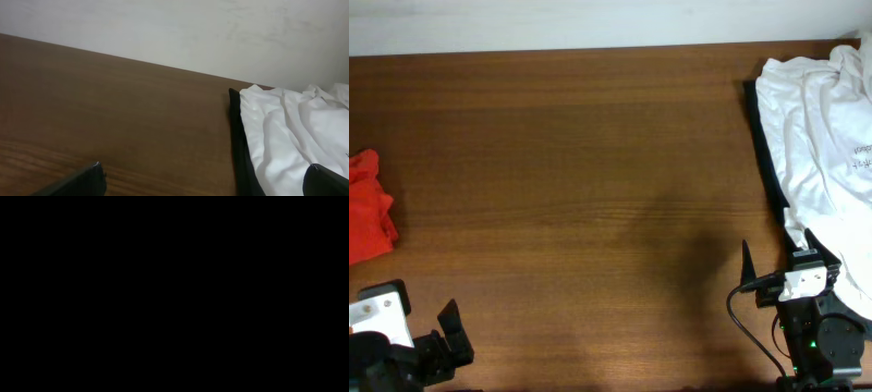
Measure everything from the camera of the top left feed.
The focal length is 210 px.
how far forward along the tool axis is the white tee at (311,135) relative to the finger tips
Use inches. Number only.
9.7

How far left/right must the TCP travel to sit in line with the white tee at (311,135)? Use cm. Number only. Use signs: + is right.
19.1

